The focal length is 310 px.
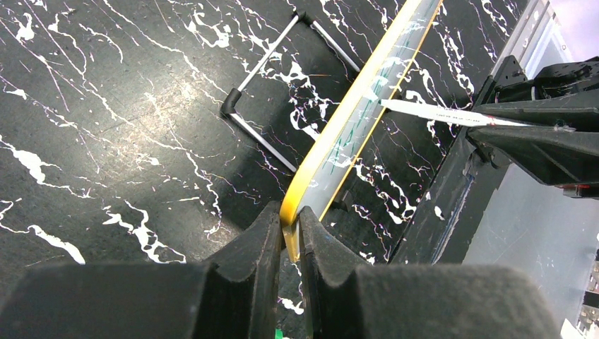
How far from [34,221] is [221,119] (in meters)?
0.17

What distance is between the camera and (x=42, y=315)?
30 millimetres

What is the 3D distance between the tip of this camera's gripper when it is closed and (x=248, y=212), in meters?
0.16

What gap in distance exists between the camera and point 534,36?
0.58 m

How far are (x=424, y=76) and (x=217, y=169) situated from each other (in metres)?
0.32

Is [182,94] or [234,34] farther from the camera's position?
[234,34]

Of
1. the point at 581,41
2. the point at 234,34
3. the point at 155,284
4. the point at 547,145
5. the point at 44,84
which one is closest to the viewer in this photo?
the point at 155,284

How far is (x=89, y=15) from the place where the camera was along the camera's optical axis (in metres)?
0.25

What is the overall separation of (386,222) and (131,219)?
0.29m

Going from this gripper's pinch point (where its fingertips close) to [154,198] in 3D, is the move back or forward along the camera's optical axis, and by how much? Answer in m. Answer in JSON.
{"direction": "forward", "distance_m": 0.113}

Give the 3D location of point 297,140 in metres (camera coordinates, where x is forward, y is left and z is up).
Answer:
(0.329, -0.003, 0.035)

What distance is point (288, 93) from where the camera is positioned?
327 mm

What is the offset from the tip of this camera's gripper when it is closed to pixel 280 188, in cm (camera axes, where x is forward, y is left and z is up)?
(16.9, 1.1, 0.1)

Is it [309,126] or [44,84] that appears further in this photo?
[309,126]

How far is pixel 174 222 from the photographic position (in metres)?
0.27

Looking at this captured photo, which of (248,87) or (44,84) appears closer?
(44,84)

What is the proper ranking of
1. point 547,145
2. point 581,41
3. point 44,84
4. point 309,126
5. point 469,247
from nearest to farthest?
1. point 547,145
2. point 44,84
3. point 309,126
4. point 469,247
5. point 581,41

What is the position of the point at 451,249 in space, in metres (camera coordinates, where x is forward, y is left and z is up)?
(0.438, -0.228, -0.111)

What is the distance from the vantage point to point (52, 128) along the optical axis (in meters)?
0.23

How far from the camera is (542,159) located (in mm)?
216

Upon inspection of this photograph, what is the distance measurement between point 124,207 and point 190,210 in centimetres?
5.3

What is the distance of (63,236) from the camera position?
231 mm

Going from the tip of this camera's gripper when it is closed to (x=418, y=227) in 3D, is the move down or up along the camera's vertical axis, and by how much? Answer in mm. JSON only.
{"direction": "down", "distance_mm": 57}

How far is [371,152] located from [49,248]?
0.33 meters

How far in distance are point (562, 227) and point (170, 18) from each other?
765 mm

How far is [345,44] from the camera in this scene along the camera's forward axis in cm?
36.5

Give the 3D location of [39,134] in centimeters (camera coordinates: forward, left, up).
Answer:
(22.8, 19.2, 2.9)
